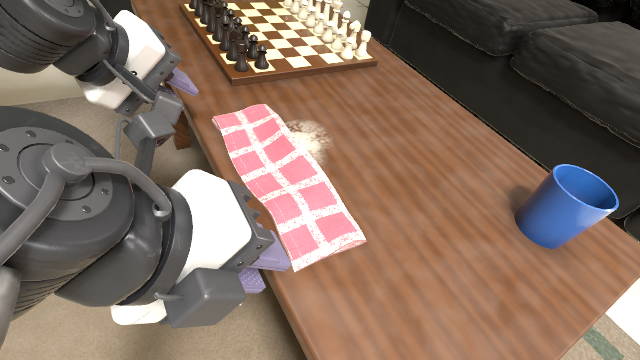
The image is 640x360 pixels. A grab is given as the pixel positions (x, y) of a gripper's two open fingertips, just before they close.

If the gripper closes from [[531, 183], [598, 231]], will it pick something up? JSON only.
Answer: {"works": true}

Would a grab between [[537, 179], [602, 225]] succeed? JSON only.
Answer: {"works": true}

